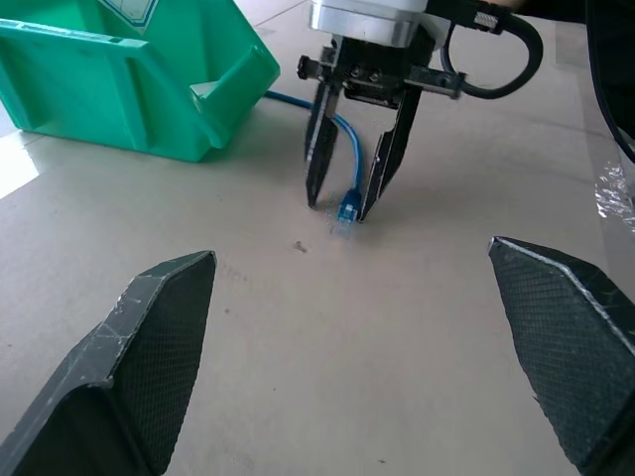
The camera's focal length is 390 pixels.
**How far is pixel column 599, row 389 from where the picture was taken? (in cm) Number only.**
6.2

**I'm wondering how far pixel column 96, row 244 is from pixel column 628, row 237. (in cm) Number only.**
30.0

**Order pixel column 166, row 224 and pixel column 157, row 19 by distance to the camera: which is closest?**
pixel column 166, row 224

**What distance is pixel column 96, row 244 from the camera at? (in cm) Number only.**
20.6

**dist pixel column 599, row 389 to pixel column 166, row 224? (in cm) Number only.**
20.6

